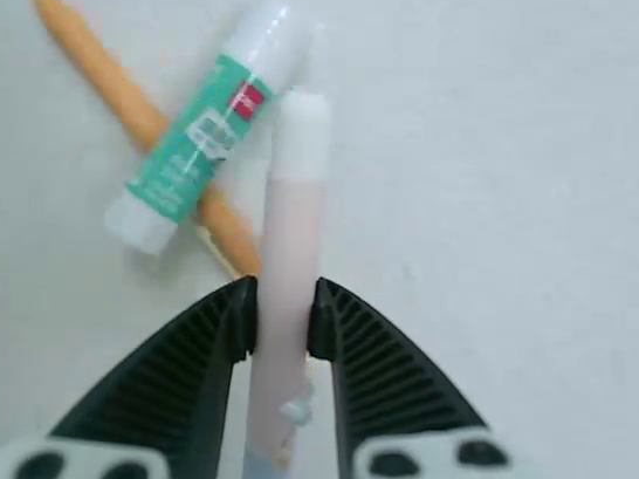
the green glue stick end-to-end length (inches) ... 4
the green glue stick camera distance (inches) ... 6
